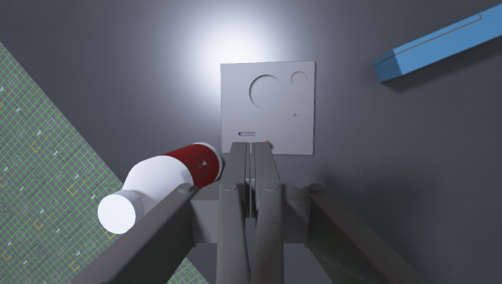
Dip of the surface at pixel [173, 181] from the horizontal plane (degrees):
65 deg
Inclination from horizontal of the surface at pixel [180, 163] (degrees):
90 deg
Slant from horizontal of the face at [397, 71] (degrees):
89 deg
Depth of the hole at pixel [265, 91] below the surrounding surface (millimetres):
6 millimeters
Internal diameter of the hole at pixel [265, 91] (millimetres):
45 millimeters
